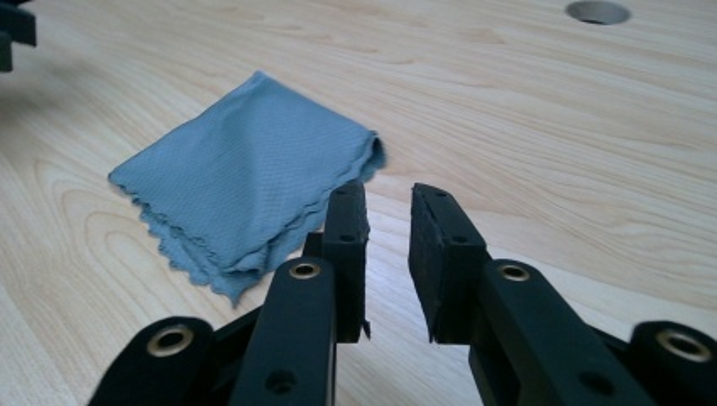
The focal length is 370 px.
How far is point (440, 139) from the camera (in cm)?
21.8
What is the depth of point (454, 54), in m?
0.28
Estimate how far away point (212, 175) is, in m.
0.21
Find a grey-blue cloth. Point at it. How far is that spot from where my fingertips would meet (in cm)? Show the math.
Where the fingertips would meet: pixel (386, 224), depth ≈ 11.2 cm
Grey-blue cloth: pixel (230, 183), depth ≈ 20.2 cm
Forward = object depth - fingertip depth = 20.2 - 11.2 = 9.0 cm
Right of the fingertips ≈ -7.9 cm
Down from the fingertips ≈ -1.7 cm
Straight-line distance = √(forward² + right² + down²) = √(9.0² + (-7.9)² + (-1.7)²) = 12.1 cm
